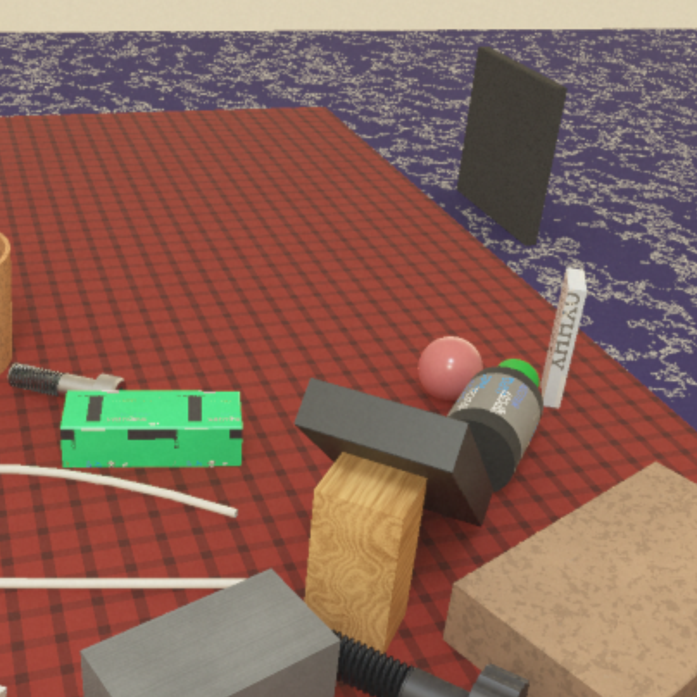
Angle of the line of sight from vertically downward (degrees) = 61°
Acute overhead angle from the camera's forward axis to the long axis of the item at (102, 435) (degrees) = 79°
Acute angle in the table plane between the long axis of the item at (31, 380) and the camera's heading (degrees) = 79°
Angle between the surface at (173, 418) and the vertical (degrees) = 89°
